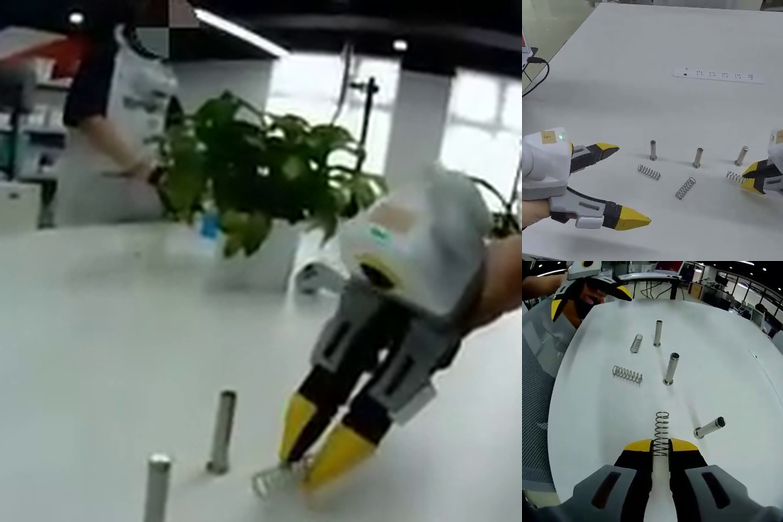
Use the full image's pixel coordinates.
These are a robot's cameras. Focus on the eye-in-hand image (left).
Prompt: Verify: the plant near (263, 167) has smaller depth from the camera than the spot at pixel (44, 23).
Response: Yes.

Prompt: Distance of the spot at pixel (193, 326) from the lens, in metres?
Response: 0.660 m.

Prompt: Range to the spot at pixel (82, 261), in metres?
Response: 0.973 m.

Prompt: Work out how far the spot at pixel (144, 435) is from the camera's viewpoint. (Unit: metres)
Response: 0.375 m.

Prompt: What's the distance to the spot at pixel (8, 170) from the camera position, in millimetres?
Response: 3802 mm.

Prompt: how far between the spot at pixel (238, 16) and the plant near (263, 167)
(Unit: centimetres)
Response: 508.9 cm.

